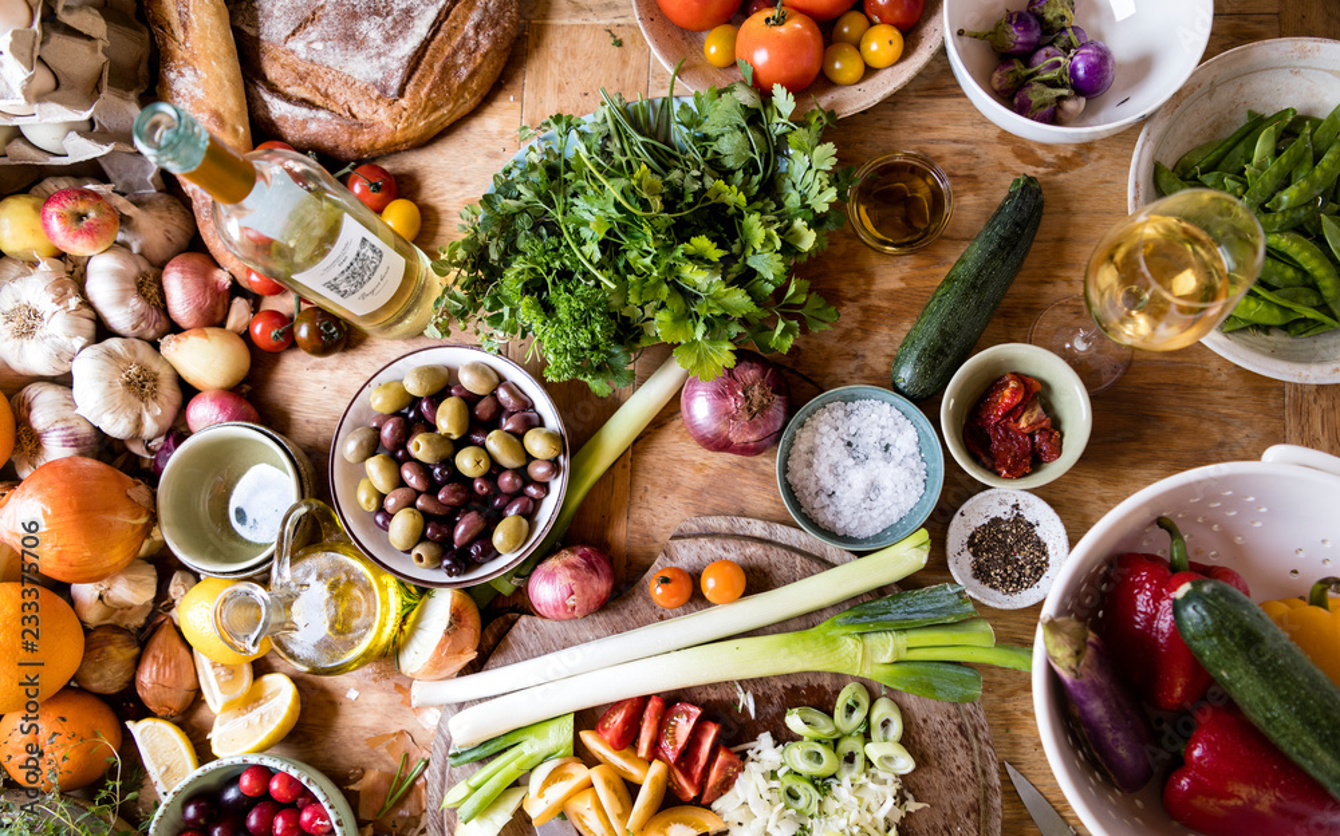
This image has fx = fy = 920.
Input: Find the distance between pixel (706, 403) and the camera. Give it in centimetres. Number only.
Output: 62.1
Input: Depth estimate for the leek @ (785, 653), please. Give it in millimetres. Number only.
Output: 612
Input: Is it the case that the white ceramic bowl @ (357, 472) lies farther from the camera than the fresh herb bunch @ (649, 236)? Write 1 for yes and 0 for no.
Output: 1
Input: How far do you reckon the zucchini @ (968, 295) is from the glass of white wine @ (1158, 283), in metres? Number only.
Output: 0.126
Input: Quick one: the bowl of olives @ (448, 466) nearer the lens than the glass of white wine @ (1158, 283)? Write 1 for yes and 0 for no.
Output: 0
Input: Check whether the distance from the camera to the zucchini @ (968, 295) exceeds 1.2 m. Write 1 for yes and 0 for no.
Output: 0
